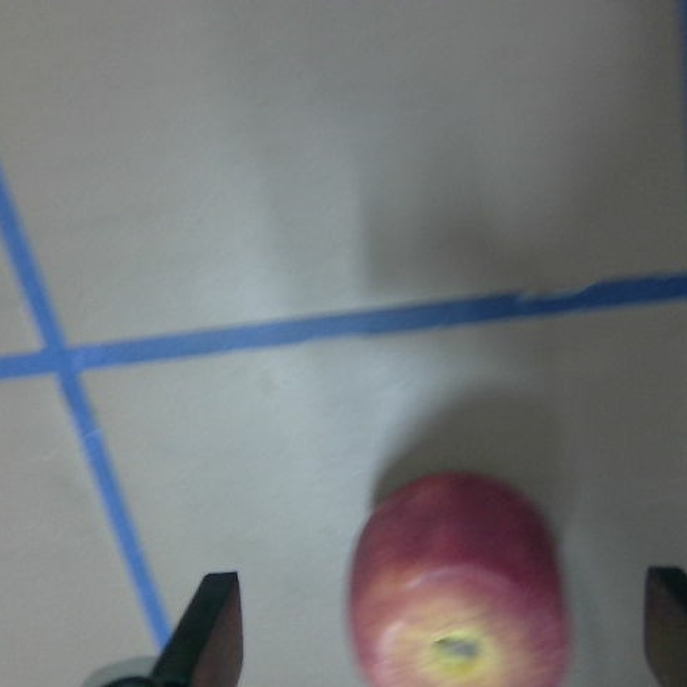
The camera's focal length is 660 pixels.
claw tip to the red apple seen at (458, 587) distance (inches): 1.5
